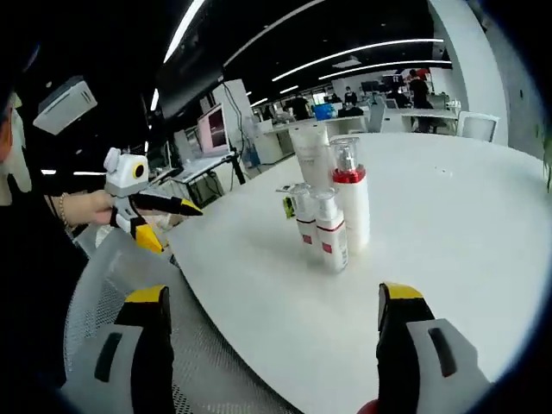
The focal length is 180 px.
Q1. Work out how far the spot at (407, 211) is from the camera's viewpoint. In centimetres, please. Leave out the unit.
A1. 28.2

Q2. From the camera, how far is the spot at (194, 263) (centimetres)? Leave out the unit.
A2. 36.3

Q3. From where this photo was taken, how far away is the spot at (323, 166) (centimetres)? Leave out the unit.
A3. 22.9

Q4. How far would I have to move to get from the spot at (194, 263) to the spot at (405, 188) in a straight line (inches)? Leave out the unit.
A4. 20.3

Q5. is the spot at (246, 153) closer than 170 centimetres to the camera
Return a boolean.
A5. False

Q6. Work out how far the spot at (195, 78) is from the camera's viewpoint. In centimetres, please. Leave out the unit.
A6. 58.7

